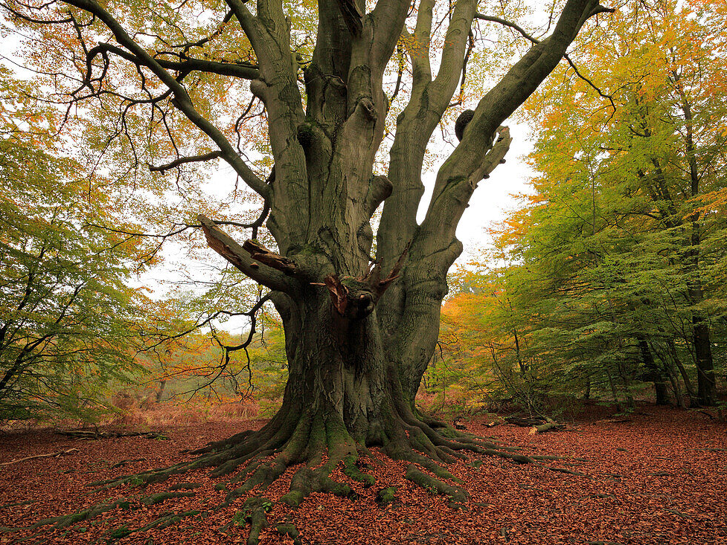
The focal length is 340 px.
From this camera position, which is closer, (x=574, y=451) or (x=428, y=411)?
(x=574, y=451)

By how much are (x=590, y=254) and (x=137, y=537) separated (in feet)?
26.8

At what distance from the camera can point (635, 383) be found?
6.26 m

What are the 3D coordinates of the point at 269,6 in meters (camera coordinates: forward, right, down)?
(4.81, -1.29, -3.71)

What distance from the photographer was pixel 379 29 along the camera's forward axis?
4.26 metres

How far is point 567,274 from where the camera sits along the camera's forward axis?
7.40 meters

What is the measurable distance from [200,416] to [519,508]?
414 inches

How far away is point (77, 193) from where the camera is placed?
6262 mm

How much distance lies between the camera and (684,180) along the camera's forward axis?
7.97 metres

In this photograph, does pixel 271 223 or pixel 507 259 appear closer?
pixel 271 223

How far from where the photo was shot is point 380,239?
16.2ft

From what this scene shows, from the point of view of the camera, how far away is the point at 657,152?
22.3 ft

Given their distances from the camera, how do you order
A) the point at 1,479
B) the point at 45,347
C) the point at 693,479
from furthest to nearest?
the point at 45,347 > the point at 1,479 > the point at 693,479

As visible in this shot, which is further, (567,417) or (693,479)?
(567,417)

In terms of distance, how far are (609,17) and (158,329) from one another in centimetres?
1007

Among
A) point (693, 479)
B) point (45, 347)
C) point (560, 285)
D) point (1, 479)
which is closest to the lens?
point (693, 479)

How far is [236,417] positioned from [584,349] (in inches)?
391

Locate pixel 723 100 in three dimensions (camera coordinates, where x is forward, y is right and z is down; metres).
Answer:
(7.43, 8.28, -3.96)

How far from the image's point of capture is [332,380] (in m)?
3.38

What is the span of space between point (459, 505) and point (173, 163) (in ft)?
20.5

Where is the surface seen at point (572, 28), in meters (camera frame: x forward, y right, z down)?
(3.96, 2.52, -2.92)

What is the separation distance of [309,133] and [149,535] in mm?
3622

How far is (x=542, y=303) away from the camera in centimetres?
678
